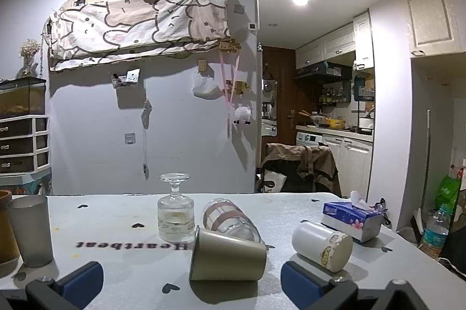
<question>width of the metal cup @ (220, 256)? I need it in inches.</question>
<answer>2.4 inches.</answer>
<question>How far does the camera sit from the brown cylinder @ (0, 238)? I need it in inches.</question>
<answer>15.6 inches.</answer>
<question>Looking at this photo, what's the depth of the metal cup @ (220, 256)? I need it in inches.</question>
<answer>14.1 inches.</answer>
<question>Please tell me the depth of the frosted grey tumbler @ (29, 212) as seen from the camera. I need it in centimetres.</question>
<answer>37.7 centimetres.</answer>
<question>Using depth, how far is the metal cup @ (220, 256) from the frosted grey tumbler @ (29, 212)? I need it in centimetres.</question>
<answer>29.9 centimetres.</answer>
